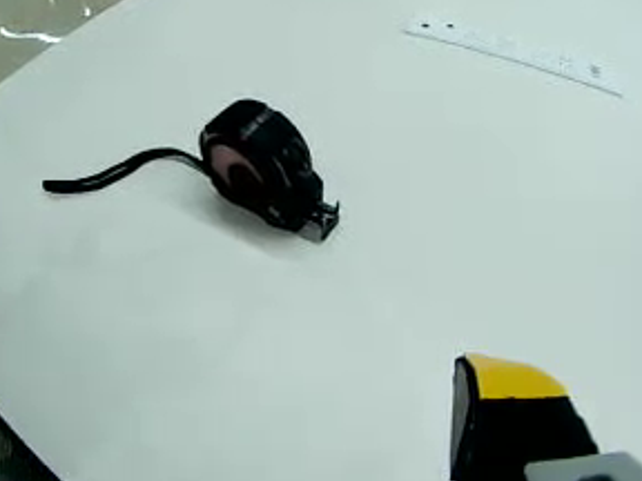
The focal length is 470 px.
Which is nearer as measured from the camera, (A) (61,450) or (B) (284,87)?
(A) (61,450)

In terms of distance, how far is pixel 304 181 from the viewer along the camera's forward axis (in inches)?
13.36

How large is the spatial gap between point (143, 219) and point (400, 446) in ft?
0.874

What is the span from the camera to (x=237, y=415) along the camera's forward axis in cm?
28.2

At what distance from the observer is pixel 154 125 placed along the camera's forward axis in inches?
17.49

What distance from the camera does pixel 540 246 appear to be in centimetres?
35.4

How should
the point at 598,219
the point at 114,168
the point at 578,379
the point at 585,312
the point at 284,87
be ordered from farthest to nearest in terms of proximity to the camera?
the point at 284,87 > the point at 114,168 > the point at 598,219 > the point at 585,312 > the point at 578,379

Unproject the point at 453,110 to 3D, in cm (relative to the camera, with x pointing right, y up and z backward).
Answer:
(13.8, 12.4, -45.3)

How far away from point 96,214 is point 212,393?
19.4cm

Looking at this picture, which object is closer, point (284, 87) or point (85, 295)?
point (85, 295)

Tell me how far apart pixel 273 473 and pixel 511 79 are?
1.487ft

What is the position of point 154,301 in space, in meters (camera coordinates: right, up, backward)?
(-0.118, -0.048, -0.328)

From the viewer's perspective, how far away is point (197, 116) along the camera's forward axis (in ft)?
1.485

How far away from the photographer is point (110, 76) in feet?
1.644

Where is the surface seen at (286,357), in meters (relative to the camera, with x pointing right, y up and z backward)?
(-0.020, -0.077, -0.306)

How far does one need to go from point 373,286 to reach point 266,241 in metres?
0.089

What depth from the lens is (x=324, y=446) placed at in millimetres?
271

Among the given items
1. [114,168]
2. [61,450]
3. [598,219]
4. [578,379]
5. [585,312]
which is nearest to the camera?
[61,450]

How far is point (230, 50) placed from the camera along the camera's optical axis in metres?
0.529

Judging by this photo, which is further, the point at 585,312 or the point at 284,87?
the point at 284,87

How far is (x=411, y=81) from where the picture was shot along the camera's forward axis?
482 mm

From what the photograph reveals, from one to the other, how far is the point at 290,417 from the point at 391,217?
0.568 feet

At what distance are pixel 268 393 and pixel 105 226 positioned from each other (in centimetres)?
19.9
